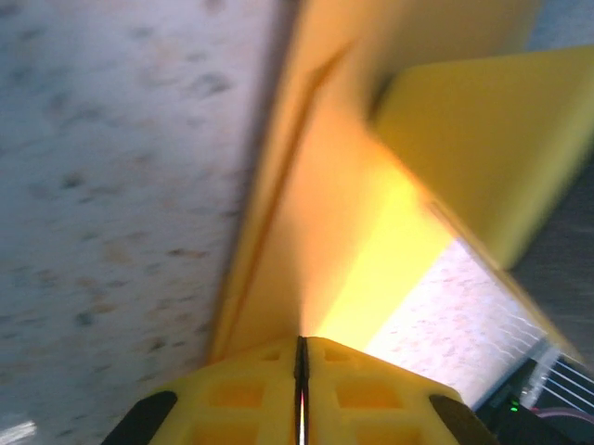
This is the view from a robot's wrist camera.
Say the depth of the surface at (x=304, y=298). Use centimeters. Leave out the unit.
9.1
Say whether the surface at (x=130, y=335) is located less than 10cm from the camera that shot this. Yes or no?
Yes.
Distance of the surface at (x=58, y=426) relative to the surface at (x=304, y=298)? Use centimeters. Leave out the unit.
5.5
Of the two, the surface at (x=496, y=354) and the surface at (x=395, y=14), which is closest to the camera?
surface at (x=395, y=14)
For this image, determine the depth of the surface at (x=540, y=235). Use centimeters. Leave out the unit.
5.2
The surface at (x=130, y=335) and the surface at (x=540, y=235): distance? Use centimeters. Leave out the unit.
6.9
How far away does the surface at (x=58, y=426) sit from the point where this was shot? Use centimeters. Leave out the unit.
6.2
Please report the distance between the lens and the surface at (x=562, y=424). Use centimeters. Leave out the unit.
33.6
